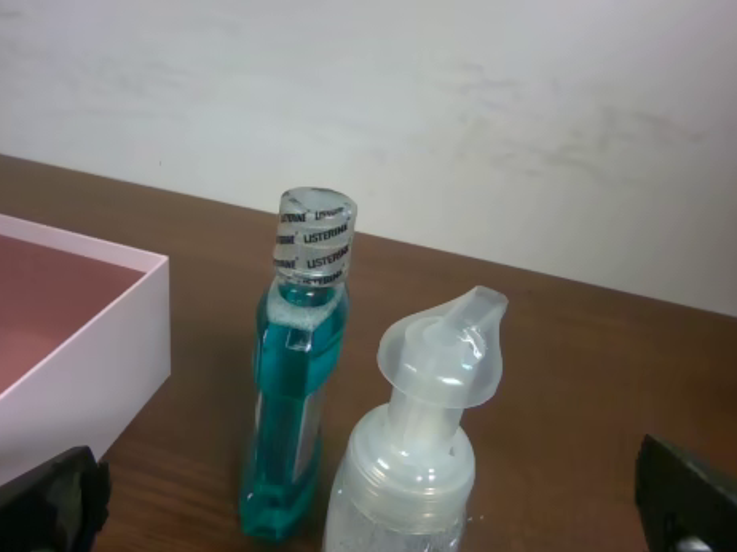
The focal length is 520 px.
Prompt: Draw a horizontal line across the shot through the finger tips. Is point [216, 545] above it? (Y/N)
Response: N

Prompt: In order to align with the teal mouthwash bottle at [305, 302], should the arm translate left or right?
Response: left

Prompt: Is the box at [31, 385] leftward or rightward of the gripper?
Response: left

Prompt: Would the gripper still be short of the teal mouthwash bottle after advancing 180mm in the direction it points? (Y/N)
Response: N

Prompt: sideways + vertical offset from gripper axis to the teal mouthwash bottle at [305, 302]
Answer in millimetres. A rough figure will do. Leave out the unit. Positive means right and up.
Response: (-18, -22)

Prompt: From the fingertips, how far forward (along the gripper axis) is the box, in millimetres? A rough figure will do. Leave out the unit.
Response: 104

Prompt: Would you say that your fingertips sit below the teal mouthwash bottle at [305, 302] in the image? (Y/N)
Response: Y

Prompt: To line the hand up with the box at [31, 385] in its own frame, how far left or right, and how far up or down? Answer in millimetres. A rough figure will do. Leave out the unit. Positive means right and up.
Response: (-132, -55)

